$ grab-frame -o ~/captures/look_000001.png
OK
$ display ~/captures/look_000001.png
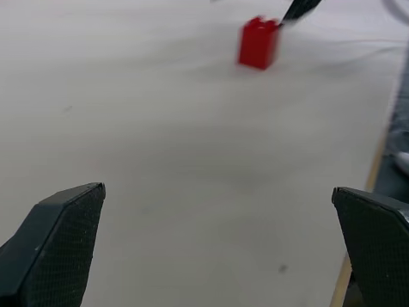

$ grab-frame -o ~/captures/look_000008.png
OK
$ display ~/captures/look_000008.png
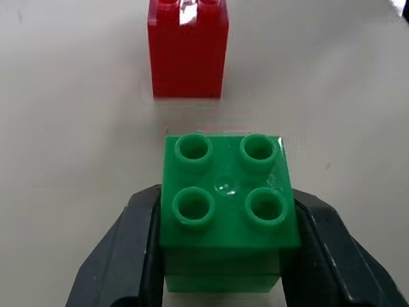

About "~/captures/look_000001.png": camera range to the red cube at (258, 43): 338 millimetres
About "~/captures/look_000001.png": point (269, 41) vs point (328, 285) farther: point (269, 41)
